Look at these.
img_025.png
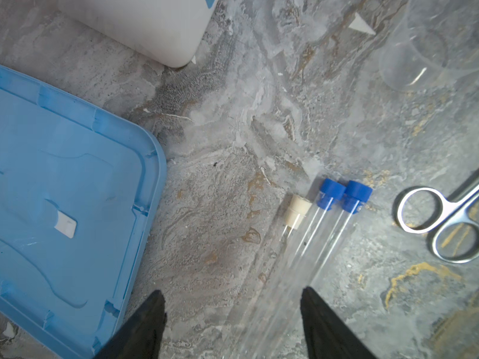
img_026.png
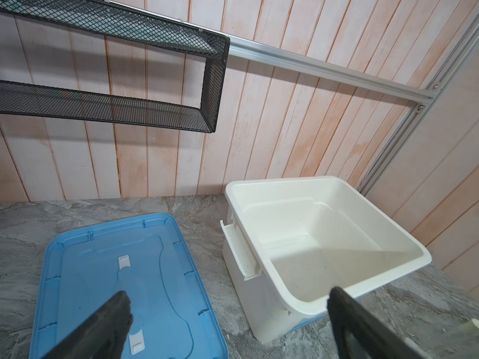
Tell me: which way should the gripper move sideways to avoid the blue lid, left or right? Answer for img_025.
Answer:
right
